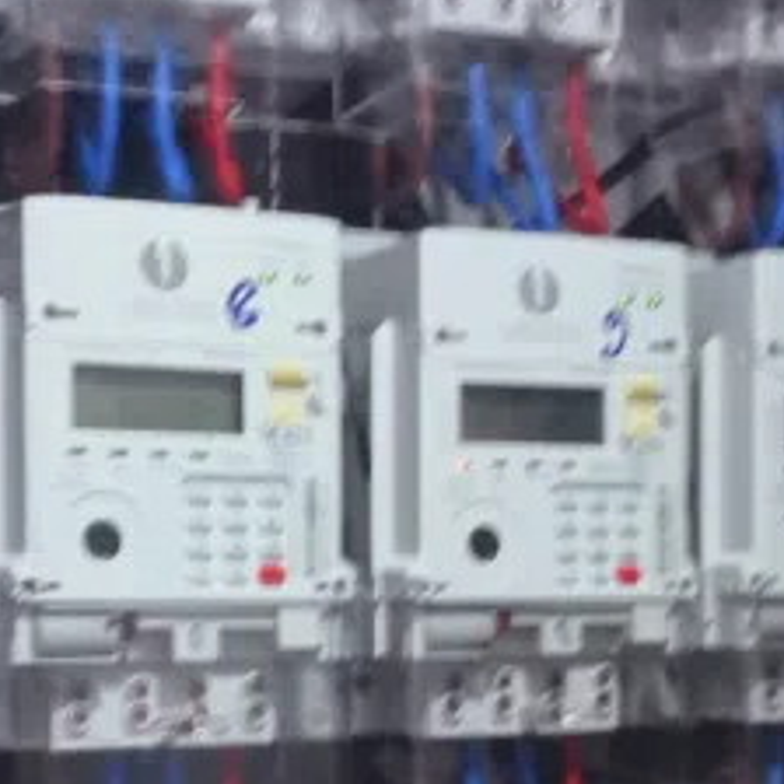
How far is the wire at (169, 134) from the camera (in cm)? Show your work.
Endpoints: (158, 48), (183, 202)
Real span: about 6.1 cm
Span in the image = sqrt((183 - 158)^2 + (202 - 48)^2) = 156 px
Focal length: about 2420 px
Depth = focal length * real span / span in the image = 2420 * 6.1 / 156 = 94.6 cm
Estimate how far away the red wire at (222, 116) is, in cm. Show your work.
Endpoints: (212, 34), (228, 205)
Real span: about 6.2 cm
Span in the image = sqrt((228 - 212)^2 + (205 - 34)^2) = 172 px
Depth = focal length * real span / span in the image = 2420 * 6.2 / 172 = 87.2 cm
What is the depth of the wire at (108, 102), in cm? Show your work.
Endpoints: (110, 30), (92, 194)
Real span: about 6.3 cm
Span in the image = sqrt((110 - 92)^2 + (194 - 30)^2) = 165 px
Depth = focal length * real span / span in the image = 2420 * 6.3 / 165 = 92.4 cm
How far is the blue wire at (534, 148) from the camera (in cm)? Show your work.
Endpoints: (520, 82), (546, 230)
Real span: about 6.4 cm
Span in the image = sqrt((546 - 520)^2 + (230 - 82)^2) = 150 px
Depth = focal length * real span / span in the image = 2420 * 6.4 / 150 = 103.3 cm
